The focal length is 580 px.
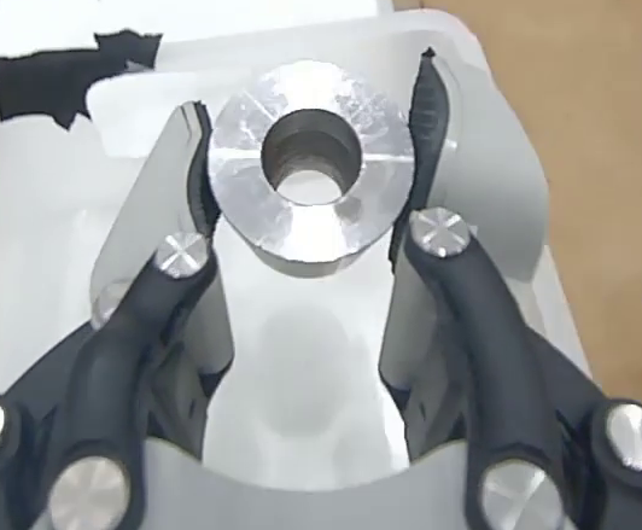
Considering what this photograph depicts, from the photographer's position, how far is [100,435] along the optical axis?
2.80 inches

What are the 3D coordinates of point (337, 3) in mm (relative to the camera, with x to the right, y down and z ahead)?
(7, -155, 325)

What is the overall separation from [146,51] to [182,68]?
14 millimetres

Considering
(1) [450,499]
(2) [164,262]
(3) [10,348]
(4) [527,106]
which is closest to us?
(1) [450,499]

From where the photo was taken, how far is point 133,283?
88 millimetres

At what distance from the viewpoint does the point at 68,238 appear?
28.5 cm

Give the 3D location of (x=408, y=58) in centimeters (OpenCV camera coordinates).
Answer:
(3.2, -7.7, 21.0)

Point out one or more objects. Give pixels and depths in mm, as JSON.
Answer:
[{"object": "silver metal collar", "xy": [316, 229], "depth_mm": 103}]

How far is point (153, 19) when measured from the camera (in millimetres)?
331

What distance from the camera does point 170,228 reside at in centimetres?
9.7

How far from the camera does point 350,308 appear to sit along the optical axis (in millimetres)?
265

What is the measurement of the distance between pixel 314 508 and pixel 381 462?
189mm

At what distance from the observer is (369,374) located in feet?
0.841

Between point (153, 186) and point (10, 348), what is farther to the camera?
point (10, 348)

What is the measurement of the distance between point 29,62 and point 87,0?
177 millimetres

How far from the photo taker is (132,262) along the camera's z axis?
9.4 cm

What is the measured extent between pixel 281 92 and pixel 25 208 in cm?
19.9

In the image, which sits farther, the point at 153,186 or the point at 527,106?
the point at 527,106
